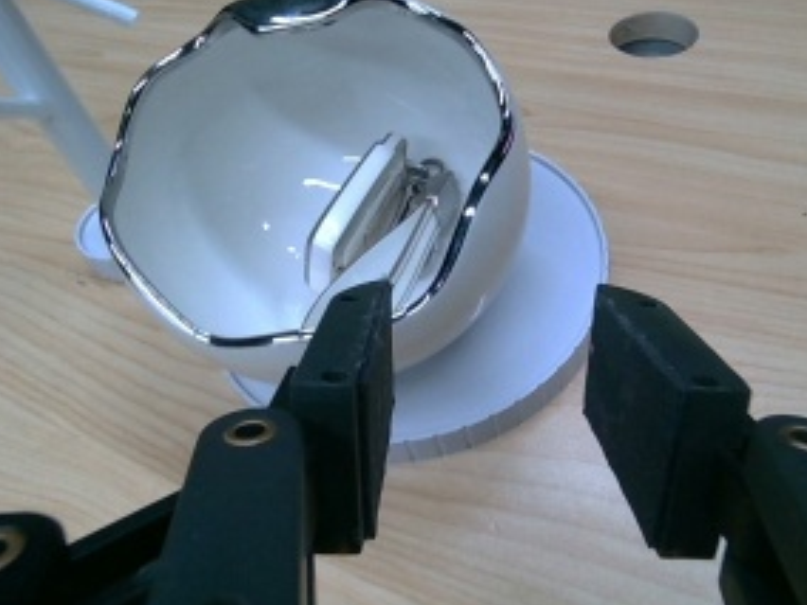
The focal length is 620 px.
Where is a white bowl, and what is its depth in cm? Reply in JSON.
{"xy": [328, 69], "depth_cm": 22.9}
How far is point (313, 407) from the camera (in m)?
0.075
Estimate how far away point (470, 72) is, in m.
0.196
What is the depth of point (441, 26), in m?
0.193
